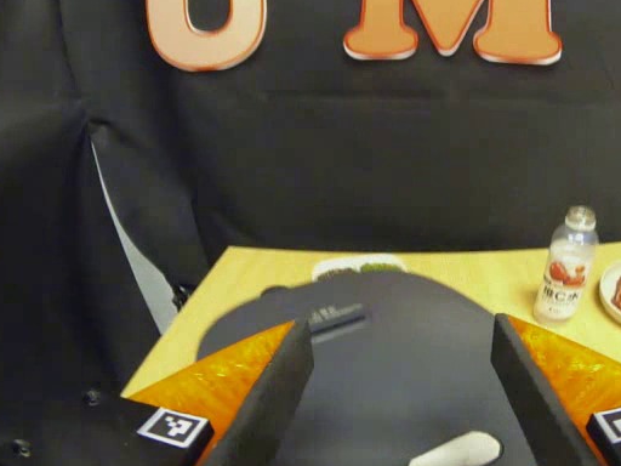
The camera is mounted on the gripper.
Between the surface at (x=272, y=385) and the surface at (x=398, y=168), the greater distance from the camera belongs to the surface at (x=398, y=168).
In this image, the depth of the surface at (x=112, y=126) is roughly 78.4 centimeters.
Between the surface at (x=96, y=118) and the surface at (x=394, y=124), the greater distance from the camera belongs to the surface at (x=96, y=118).
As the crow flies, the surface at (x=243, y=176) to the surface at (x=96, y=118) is 39.7 centimeters.
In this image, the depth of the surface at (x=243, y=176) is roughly 75.2 centimeters.
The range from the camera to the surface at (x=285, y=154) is 69.5 centimeters.
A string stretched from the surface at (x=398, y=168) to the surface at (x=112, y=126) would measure 64.6 centimeters.
